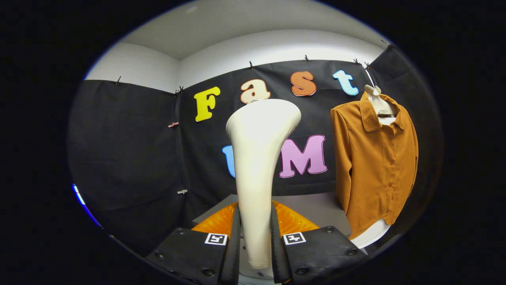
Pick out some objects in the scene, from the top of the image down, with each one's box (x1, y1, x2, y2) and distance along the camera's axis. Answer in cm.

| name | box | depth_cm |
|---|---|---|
| black curtain | [178, 60, 371, 218] | 105.4 |
| yellow letter F | [194, 87, 220, 122] | 104.1 |
| pink letter M | [279, 135, 327, 178] | 85.9 |
| blue letter U | [222, 145, 235, 178] | 100.7 |

